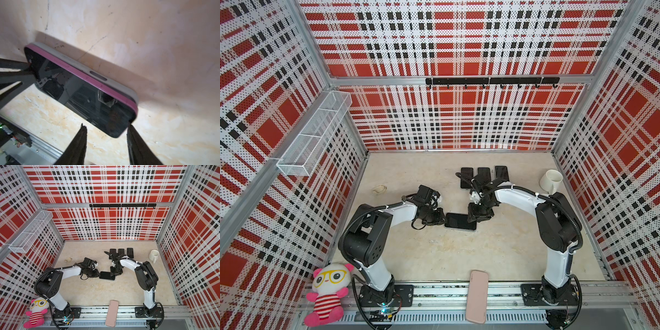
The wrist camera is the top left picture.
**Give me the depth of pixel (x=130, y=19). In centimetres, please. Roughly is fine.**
I'd estimate 7 cm.

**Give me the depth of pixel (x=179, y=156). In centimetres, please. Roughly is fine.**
I'd estimate 13 cm.

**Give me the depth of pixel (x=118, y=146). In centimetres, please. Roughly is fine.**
I'd estimate 17 cm.

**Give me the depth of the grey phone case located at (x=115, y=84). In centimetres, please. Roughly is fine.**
I'd estimate 10 cm.

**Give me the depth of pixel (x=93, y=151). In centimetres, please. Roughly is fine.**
I'd estimate 20 cm.

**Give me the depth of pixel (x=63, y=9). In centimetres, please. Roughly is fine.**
I'd estimate 9 cm.

